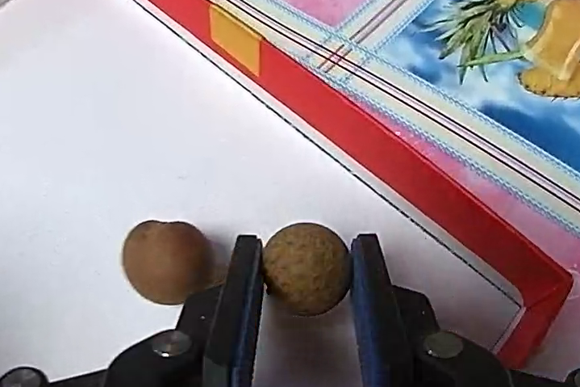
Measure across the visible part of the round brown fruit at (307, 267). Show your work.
Physical span ≈ 2.2 cm
Endpoints: (307, 222), (307, 316)
Span in the image = 316 - 222 = 94 px
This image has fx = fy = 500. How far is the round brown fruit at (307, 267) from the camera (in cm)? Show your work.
Depth = focal length × physical span / span in the image = 500 × 2.2 / 94 = 11.7 cm
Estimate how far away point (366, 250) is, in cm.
10.8
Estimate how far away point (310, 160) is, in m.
0.150
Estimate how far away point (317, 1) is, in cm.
20.3
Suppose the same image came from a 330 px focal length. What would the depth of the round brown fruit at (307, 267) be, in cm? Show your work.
Depth = focal length × physical span / span in the image = 330 × 2.2 / 94 = 7.7 cm
